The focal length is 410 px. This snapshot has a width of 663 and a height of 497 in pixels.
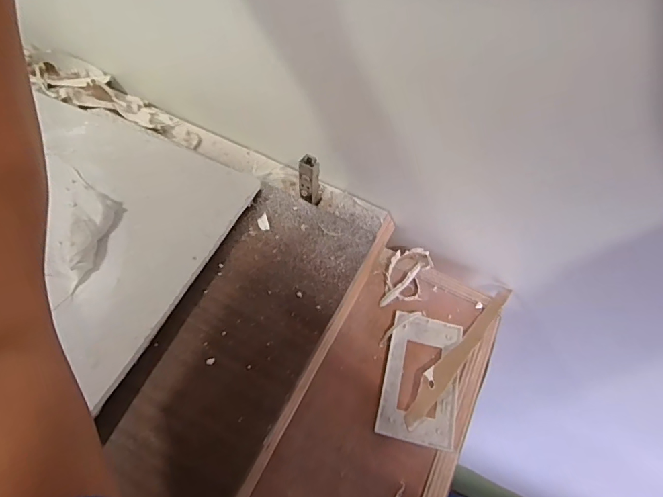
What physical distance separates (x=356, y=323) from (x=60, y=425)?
28.3 centimetres

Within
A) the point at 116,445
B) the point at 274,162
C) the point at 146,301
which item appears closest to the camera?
the point at 116,445

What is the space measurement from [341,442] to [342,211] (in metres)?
0.241

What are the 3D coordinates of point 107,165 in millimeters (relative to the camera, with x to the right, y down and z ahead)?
(-239, -89, 445)

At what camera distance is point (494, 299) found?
1.439ft

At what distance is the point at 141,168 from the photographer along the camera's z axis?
0.445 metres

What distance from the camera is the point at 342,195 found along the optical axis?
1.577 ft

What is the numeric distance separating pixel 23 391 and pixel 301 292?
0.237m

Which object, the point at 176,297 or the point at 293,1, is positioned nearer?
the point at 293,1

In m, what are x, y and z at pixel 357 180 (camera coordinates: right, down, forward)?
(0.030, -0.077, 0.459)

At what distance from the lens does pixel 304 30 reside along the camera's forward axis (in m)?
0.347

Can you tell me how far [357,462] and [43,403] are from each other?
10.03 inches

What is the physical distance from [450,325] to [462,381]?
5.7 cm

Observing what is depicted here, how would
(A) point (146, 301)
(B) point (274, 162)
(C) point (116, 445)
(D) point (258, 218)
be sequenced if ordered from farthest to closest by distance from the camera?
(B) point (274, 162) → (D) point (258, 218) → (A) point (146, 301) → (C) point (116, 445)

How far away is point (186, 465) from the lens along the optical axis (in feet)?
1.018

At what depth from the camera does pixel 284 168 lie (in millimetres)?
494

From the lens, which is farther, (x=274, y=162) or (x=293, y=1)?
(x=274, y=162)

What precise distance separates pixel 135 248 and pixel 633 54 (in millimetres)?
416

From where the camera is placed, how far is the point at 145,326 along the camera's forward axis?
0.350 m

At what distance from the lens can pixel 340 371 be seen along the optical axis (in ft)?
1.289

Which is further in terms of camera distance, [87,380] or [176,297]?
[176,297]

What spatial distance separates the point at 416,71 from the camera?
326 millimetres

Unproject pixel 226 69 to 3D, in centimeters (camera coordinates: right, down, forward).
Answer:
(-11.6, -19.8, 45.6)
